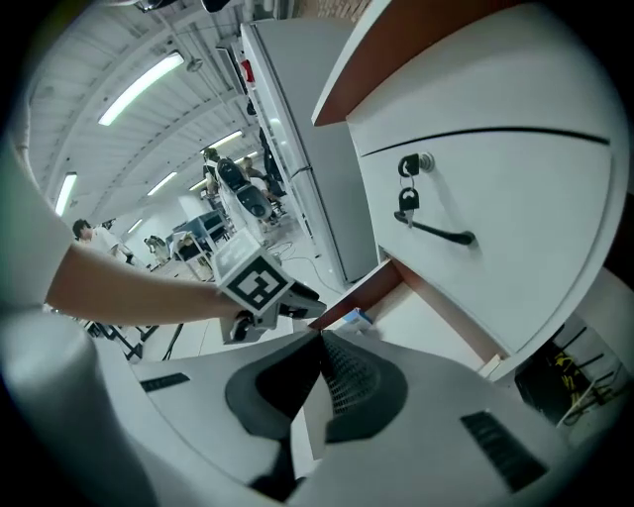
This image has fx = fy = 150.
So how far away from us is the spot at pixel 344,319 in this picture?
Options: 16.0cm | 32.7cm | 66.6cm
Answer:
32.7cm
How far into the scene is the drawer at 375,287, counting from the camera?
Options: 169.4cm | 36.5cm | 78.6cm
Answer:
36.5cm
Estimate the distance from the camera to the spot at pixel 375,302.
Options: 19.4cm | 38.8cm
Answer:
38.8cm
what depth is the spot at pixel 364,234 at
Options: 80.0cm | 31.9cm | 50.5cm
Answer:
80.0cm
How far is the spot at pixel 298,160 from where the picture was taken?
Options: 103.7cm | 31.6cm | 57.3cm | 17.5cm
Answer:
57.3cm
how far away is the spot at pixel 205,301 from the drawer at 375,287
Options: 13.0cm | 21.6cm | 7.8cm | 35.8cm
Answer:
35.8cm
